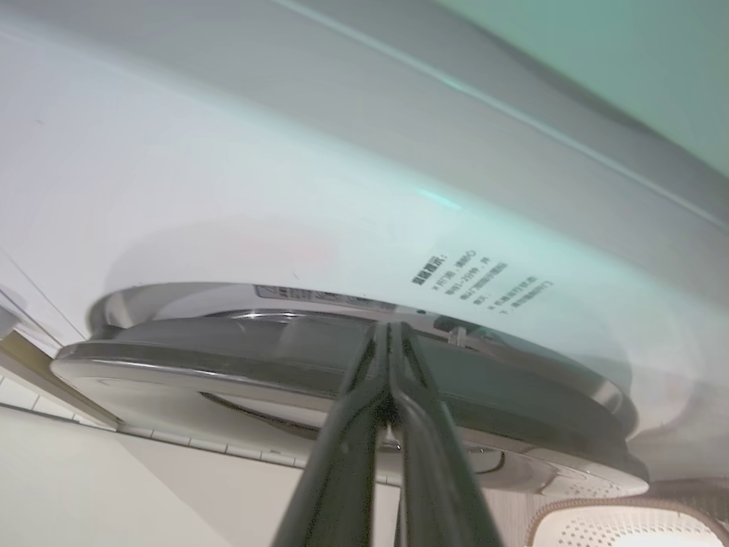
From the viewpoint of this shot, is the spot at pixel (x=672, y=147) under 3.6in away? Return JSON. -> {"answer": false}
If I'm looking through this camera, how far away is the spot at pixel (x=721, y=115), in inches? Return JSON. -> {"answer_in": 4.2}
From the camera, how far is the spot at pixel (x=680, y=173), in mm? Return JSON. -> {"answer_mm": 122}
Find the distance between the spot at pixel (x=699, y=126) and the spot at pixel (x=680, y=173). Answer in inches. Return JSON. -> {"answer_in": 0.6}
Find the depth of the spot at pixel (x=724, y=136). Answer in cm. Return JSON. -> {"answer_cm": 11.2}
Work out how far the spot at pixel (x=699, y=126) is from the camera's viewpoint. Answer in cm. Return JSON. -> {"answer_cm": 11.1}
